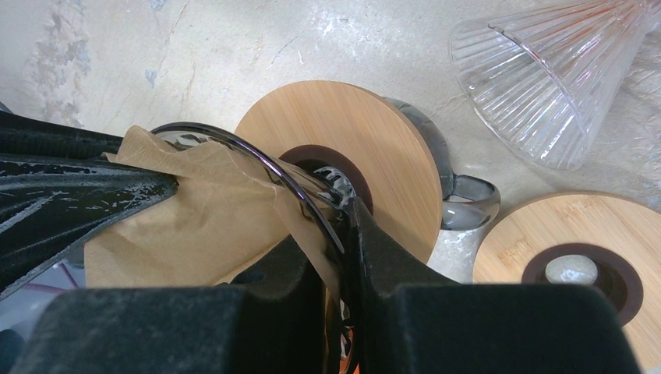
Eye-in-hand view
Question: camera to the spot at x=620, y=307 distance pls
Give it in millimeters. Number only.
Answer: 192

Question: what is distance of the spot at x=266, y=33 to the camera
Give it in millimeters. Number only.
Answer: 276

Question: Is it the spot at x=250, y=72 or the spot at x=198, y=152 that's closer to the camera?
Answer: spot at x=198, y=152

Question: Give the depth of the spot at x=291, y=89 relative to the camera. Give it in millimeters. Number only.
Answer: 160

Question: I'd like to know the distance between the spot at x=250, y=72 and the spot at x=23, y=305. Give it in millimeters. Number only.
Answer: 581

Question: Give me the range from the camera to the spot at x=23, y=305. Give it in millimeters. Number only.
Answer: 546

